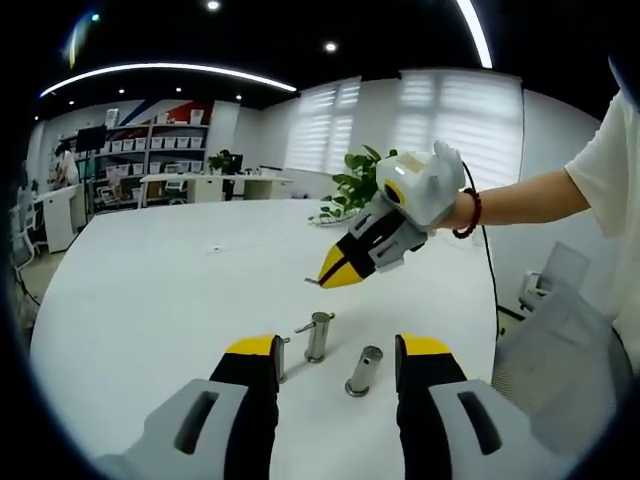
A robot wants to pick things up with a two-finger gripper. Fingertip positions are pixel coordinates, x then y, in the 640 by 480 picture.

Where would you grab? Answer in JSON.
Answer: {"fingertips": [[308, 321], [327, 354]]}

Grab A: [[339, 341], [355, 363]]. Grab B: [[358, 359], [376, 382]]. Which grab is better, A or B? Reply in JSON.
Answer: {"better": "B", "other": "finger_hits_object"}

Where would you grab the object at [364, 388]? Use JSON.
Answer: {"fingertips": [[341, 365], [386, 377]]}

